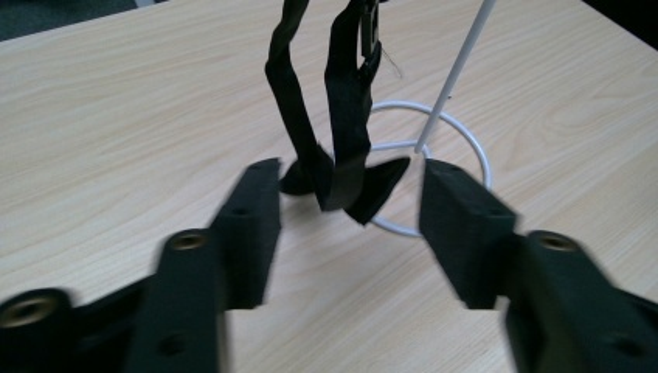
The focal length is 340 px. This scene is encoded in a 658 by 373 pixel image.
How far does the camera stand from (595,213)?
0.942 feet

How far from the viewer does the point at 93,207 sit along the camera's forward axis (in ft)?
0.831

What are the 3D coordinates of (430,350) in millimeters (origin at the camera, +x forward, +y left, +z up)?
(223, -67, -109)

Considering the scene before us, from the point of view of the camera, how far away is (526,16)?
0.424m

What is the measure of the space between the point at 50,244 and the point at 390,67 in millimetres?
333

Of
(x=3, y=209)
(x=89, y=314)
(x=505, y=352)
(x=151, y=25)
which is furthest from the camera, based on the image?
(x=151, y=25)

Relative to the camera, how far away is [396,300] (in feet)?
0.777

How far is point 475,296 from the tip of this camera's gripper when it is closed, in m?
0.046

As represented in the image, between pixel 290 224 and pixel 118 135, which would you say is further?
pixel 118 135

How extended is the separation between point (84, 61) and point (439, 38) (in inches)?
14.76

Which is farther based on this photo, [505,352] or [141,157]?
[141,157]

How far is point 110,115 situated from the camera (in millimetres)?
296

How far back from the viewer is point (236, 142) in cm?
29.2

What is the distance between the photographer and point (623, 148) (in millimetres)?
327

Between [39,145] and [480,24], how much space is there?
0.337 meters

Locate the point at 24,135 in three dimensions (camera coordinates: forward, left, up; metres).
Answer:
(0.279, 0.254, 0.042)

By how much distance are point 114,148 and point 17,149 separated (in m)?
0.074

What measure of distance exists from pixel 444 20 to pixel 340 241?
1.029ft

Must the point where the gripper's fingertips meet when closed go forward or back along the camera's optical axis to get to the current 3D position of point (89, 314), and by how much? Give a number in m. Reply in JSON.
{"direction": "back", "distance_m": 0.047}

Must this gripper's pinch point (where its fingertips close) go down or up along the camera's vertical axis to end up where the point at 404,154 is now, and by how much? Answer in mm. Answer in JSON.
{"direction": "up", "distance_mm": 30}

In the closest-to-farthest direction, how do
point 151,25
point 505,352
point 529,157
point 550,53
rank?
point 505,352 → point 529,157 → point 151,25 → point 550,53

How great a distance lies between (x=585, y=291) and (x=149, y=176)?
28.4 centimetres

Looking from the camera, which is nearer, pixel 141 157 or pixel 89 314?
pixel 89 314

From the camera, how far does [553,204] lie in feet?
0.944

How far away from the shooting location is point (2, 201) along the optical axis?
25.0 centimetres

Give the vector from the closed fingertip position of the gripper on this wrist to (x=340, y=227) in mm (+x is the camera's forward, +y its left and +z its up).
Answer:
(149, 1, -30)

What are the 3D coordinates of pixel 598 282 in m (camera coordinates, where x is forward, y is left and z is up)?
(0.062, -0.050, -0.018)
